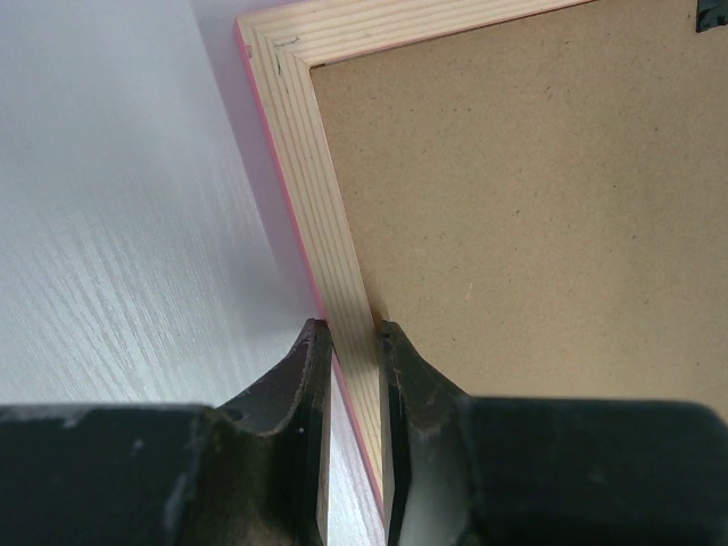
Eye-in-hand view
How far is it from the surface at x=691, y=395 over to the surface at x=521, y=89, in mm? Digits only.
179
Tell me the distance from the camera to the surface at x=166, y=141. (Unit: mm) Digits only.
122
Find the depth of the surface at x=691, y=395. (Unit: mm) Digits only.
218
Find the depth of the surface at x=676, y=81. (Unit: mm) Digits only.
157
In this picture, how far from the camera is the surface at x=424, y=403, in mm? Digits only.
80
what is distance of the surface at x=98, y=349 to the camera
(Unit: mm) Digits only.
135
